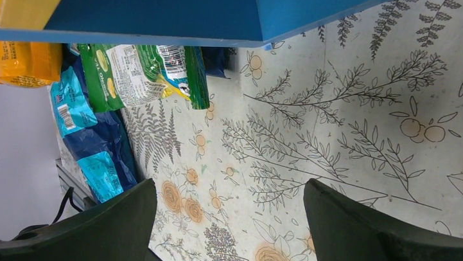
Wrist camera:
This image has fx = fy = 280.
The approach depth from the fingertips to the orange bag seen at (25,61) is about 0.179 meters.
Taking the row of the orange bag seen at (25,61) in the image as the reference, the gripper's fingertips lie below it.
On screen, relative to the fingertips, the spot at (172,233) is lower.
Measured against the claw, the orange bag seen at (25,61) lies left.
